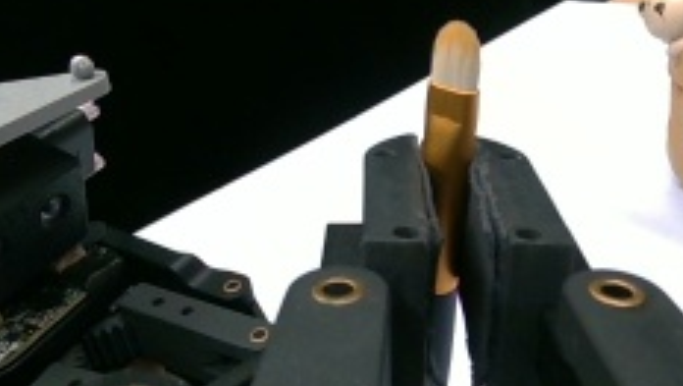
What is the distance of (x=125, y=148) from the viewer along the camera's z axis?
39.09 inches

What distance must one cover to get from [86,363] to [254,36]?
923mm

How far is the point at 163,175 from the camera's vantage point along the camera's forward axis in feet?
3.39

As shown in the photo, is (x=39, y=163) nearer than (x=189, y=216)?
Yes

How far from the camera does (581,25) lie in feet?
1.74

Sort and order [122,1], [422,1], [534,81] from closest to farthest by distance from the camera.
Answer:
[534,81]
[122,1]
[422,1]

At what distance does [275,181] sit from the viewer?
484 mm

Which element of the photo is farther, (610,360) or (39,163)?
(39,163)

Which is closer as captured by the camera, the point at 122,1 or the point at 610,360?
the point at 610,360

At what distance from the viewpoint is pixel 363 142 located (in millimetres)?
486

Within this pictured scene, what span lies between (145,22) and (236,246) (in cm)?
64.4

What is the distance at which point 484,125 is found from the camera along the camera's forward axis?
0.44 metres

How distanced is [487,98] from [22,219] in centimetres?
37.6

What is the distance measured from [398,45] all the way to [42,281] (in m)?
1.07

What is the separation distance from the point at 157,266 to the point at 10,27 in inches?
32.61

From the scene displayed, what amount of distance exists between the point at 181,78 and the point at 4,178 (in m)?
0.88

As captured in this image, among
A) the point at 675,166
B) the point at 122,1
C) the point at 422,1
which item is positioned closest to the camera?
the point at 675,166

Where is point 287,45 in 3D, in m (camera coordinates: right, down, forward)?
(-0.089, -0.248, 1.075)

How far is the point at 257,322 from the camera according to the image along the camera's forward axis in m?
0.17

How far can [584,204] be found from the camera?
321 mm

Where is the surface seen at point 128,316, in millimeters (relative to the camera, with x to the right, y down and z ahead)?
(-57, 33, 177)

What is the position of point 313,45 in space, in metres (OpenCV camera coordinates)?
(-0.046, -0.254, 1.098)

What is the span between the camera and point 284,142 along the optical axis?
112.7 centimetres
